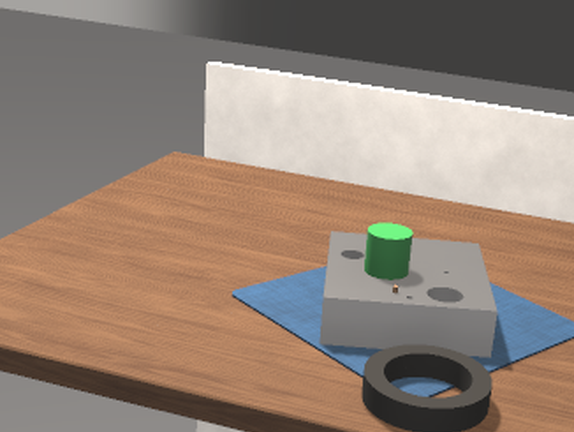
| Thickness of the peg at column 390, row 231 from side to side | 4.4 cm |
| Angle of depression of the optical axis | 20° |
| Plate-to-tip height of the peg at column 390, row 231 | 4.2 cm |
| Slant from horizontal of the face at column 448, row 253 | 0° |
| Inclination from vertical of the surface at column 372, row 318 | 0° |
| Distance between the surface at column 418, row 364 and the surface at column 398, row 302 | 6.4 cm |
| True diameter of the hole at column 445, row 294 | 3.5 cm |
